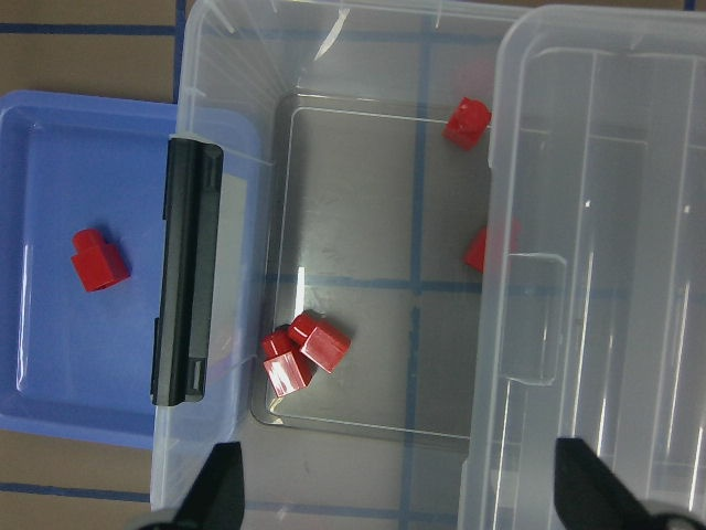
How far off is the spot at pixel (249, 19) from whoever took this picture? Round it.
Looks like 36 cm.
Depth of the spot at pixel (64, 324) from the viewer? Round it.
About 52 cm from the camera.
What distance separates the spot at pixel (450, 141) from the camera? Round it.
Maybe 49 cm.
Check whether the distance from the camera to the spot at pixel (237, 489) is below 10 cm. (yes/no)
No.
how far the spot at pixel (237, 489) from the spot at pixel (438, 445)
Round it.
The distance is about 40 cm.
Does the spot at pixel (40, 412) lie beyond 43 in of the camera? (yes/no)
No.
